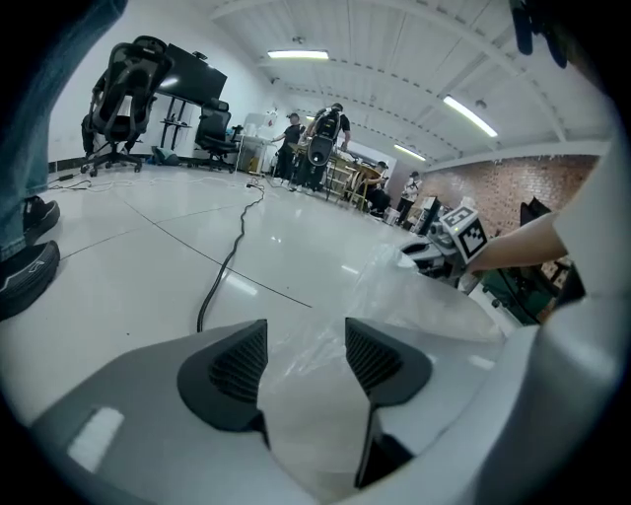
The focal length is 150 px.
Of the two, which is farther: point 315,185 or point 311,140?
point 315,185

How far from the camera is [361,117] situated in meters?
3.851

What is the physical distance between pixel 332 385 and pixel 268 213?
2.254 ft

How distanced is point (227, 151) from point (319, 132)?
1783 millimetres

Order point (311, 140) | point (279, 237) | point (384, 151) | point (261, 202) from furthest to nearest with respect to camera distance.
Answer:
point (384, 151) → point (311, 140) → point (261, 202) → point (279, 237)

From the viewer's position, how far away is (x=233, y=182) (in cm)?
123.7

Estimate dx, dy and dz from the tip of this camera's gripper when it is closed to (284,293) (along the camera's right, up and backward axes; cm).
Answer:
(-5.7, -2.6, -15.8)

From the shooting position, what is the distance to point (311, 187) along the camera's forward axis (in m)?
2.259

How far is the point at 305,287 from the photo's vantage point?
0.992ft

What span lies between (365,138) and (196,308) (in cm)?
647.7

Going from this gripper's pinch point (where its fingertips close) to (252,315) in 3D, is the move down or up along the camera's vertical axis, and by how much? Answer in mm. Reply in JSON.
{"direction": "down", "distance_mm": 43}

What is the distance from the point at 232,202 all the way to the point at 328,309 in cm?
67.6

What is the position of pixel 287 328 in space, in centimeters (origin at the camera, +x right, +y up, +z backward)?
(-3.5, -11.5, -20.3)

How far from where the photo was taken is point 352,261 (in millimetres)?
505

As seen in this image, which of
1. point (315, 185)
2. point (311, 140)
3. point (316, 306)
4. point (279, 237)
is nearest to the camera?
point (316, 306)

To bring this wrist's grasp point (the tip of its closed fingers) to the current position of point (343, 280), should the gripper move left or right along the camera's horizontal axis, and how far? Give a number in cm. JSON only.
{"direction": "right", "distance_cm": 7.6}

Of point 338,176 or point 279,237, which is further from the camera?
point 338,176

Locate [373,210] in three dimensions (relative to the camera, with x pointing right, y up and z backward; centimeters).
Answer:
(122.7, 79.6, -275.8)

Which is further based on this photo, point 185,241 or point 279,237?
point 279,237

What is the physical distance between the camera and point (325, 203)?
1928mm

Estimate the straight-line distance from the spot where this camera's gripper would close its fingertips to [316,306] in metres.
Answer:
0.162

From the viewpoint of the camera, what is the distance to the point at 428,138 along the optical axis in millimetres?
3134

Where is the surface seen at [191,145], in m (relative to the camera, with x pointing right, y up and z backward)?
(-2.210, 1.959, -1.965)

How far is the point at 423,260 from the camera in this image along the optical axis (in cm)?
23.6

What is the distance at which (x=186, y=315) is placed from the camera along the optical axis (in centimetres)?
15.7

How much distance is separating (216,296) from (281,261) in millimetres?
177

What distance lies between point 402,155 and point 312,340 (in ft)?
21.893
